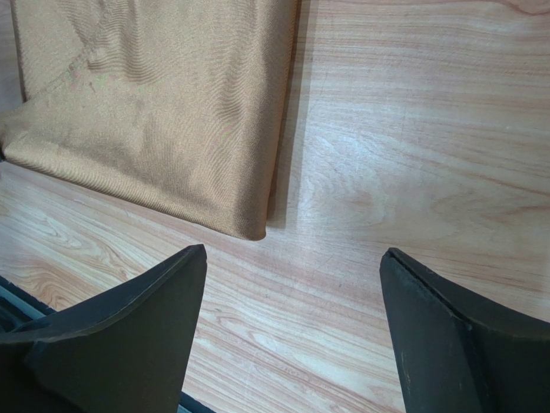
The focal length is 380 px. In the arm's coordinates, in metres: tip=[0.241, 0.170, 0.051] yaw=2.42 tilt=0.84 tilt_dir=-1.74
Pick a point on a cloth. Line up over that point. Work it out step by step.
Cloth: pixel (146, 119)
Where the gripper would land: (333, 232)
Gap right in the image ≈ -0.123 m
Gap up in the image ≈ 0.055 m
Image right, in the arm's axes = (cos(yaw), sin(yaw)) = (cos(2.42), sin(2.42)) = (-0.751, 0.661)
Image up, in the arm's axes = (-sin(yaw), cos(yaw)) = (-0.661, -0.751)
Move = gap right × image right + gap up × image up = -0.123 × (-0.751, 0.661) + 0.055 × (-0.661, -0.751) = (0.056, -0.123) m
New position = tip + move = (0.241, 0.170) + (0.056, -0.123) = (0.297, 0.047) m
Length of the move = √(0.056² + (-0.123)²) = 0.135 m
Lined up to begin with (within 0.02 m)? 0.135 ≥ 0.02, so no
